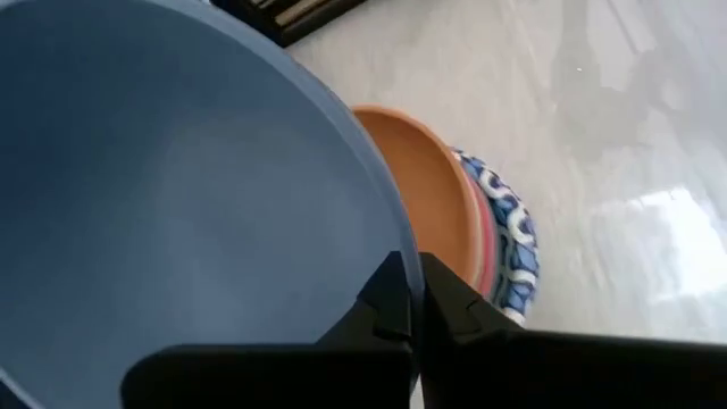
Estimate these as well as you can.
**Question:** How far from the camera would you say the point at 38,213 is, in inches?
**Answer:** About 5.0 in.

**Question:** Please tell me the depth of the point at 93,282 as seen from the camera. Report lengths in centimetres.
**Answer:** About 13.6 cm.

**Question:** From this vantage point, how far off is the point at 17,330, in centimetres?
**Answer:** About 13.1 cm.

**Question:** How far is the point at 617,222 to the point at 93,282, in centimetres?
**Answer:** About 32.8 cm.

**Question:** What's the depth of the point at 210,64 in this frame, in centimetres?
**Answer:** About 9.9 cm.

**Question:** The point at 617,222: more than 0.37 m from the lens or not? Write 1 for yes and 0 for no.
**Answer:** 0

